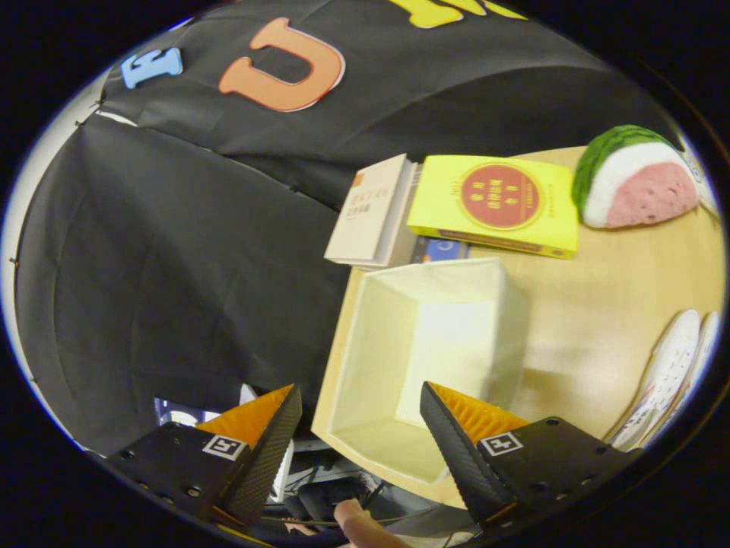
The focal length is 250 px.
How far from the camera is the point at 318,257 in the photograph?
0.945 m

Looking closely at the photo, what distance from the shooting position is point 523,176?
0.995ft

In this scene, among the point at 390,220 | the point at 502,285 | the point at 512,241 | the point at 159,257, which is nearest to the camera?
the point at 502,285

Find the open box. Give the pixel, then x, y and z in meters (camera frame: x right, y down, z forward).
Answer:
[396,336], at (0.053, 0.120, 0.400)

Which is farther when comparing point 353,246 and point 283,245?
point 283,245

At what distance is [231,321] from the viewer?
0.809 metres

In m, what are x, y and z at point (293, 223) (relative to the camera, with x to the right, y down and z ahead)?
(-0.268, -0.218, 0.874)

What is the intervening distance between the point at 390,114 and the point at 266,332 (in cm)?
92.2

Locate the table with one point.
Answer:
(601, 319)

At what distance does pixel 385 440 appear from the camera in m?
0.287

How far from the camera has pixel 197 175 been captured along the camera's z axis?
0.640 m

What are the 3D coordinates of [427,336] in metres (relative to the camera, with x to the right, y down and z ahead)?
(0.110, 0.125, 0.406)

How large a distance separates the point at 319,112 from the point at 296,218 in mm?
485

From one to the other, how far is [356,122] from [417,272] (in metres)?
0.462

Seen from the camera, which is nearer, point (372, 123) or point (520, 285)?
point (520, 285)

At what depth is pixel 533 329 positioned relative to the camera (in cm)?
28.4

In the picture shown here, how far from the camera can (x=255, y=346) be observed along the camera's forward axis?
2.836 ft

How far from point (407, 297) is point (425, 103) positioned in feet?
1.517

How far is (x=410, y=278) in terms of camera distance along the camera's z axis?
0.340m
